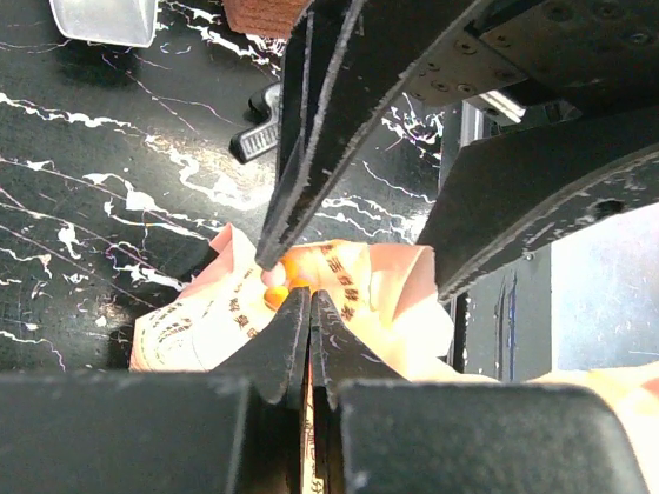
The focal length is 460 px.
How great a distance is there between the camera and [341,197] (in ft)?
1.252

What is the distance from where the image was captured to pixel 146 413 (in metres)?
0.032

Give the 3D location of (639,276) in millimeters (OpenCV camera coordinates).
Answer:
(396, 38, 594)

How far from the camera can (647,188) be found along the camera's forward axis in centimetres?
11.6

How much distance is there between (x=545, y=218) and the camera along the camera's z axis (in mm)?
130

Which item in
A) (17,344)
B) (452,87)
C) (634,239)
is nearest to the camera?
(452,87)

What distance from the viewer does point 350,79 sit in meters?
0.103

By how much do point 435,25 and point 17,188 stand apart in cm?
27.0

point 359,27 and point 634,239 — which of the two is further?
point 634,239

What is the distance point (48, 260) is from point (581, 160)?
10.86 inches

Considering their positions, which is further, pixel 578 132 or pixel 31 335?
pixel 31 335

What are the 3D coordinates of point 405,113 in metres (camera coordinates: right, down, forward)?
(0.072, -0.127, 0.437)

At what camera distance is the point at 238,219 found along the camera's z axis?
0.332 meters

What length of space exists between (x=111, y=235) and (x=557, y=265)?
17.65 inches

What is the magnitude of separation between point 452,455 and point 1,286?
294 mm

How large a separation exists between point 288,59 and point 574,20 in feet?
0.286

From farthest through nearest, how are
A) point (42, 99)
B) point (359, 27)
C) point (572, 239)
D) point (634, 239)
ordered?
point (634, 239) > point (572, 239) > point (42, 99) > point (359, 27)

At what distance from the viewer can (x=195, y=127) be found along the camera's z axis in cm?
32.7

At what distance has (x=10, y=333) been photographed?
0.250m

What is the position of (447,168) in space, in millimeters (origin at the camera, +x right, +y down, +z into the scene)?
(117, -78, 458)

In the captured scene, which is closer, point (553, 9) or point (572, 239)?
point (553, 9)

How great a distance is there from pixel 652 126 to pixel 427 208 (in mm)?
324

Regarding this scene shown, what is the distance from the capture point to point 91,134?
290 millimetres
